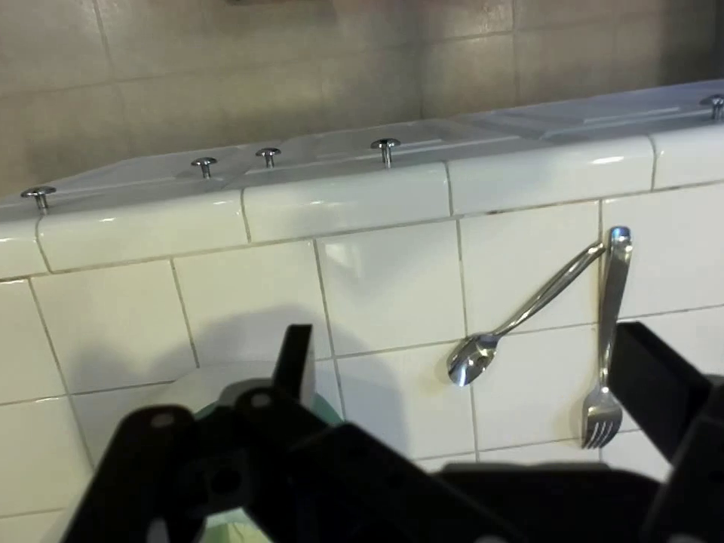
Between pixel (78, 279) and pixel (682, 116), which is at greater depth? Reply in plain English.
Answer: Pixel (682, 116) sits farther back.
For this image, determine the depth of pixel (222, 40). I need it in inches. No need to be exact. Reply in plain English.
Answer: I'd say 51in.
Which is the more distant of pixel (354, 119) and pixel (519, 296)? Reply in plain English.
Answer: Pixel (354, 119).
How much greater is the camera distance to pixel (375, 40) than to pixel (188, 223)? I need it in inches. No need to be exact. Reply in plain English.
Answer: Estimated 34in.
Estimate how far pixel (188, 223) lies from pixel (375, 40) in the physical scene. I need it in inches. No need to be exact. Reply in plain English.
Answer: About 40in.
